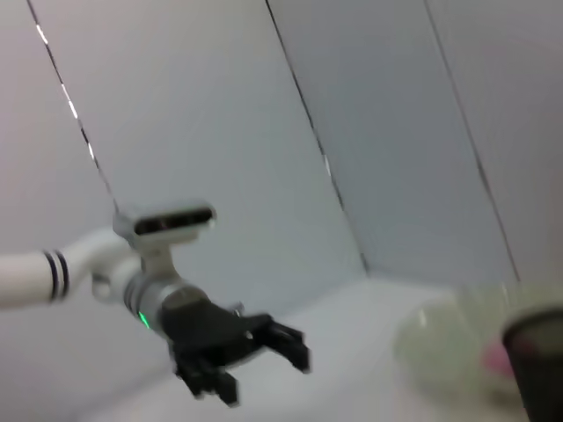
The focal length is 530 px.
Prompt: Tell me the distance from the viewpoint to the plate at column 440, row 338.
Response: 61.7 cm

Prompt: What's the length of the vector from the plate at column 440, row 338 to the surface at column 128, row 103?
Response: 63.5 cm

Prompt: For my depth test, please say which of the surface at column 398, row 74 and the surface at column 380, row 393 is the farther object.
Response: the surface at column 398, row 74

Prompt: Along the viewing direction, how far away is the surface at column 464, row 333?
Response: 61.8 cm

